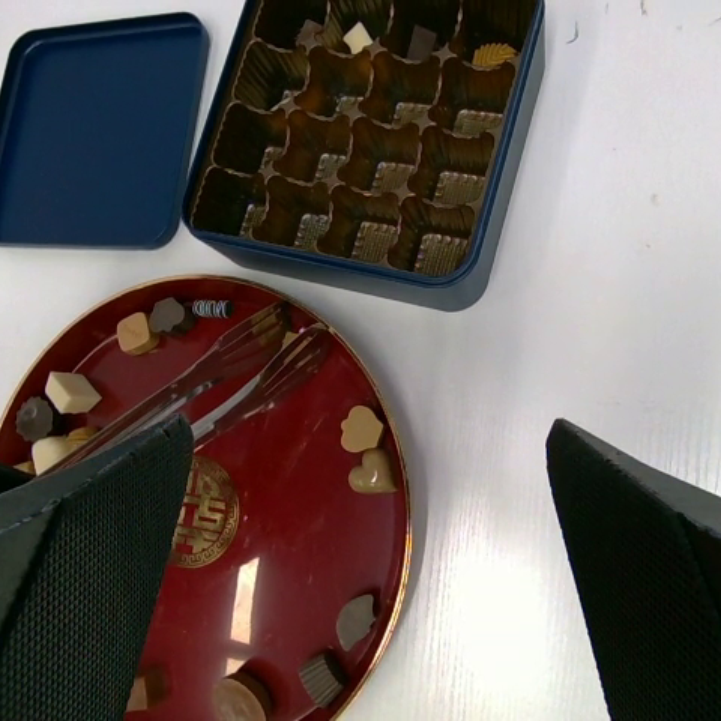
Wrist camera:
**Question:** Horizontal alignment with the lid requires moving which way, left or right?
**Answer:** left

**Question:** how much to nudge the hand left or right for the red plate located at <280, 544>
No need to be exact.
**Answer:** left: 6 centimeters

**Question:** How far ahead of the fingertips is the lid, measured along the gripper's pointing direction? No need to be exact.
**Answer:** about 36 centimeters

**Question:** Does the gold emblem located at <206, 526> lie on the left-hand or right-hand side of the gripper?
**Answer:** left

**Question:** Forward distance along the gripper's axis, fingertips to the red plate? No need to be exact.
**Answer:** about 6 centimeters

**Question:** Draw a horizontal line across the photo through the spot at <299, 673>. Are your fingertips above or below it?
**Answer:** above

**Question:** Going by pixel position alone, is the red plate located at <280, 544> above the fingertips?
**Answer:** no

